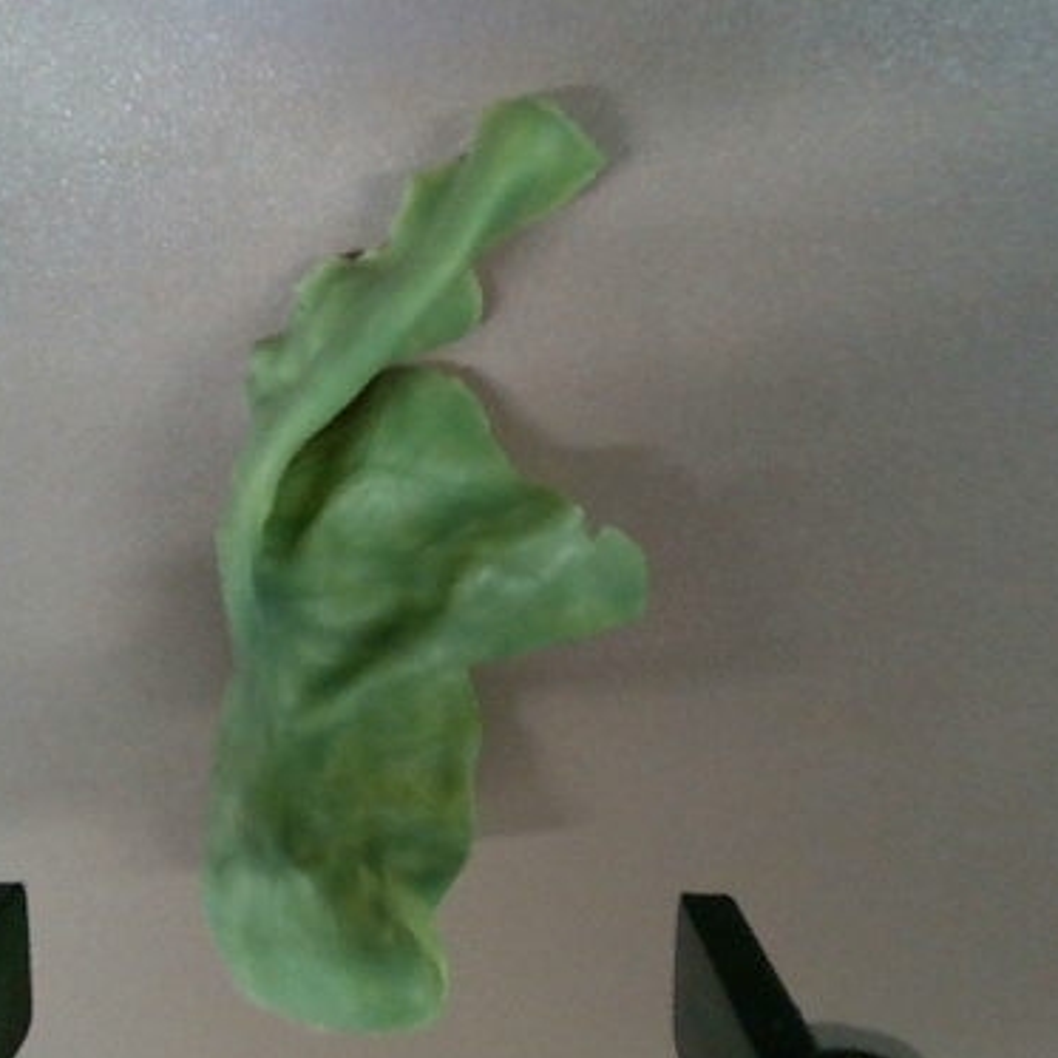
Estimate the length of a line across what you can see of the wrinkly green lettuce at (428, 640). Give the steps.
Actual span: about 12.8 cm
Edge pixels: (411, 1026), (450, 164)
Apparent span = sqrt((450 - 411)^2 + (1026 - 164)^2) = 863 px
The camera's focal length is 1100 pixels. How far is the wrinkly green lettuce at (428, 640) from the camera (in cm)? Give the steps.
Depth = focal length * actual span / apparent span = 1100 * 12.8 / 863 = 16.3 cm
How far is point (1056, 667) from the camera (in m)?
0.195
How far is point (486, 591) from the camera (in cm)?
15.9
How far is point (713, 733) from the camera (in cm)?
20.3
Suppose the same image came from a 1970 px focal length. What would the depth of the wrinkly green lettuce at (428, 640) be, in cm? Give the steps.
Depth = focal length * actual span / apparent span = 1970 * 12.8 / 863 = 29.2 cm
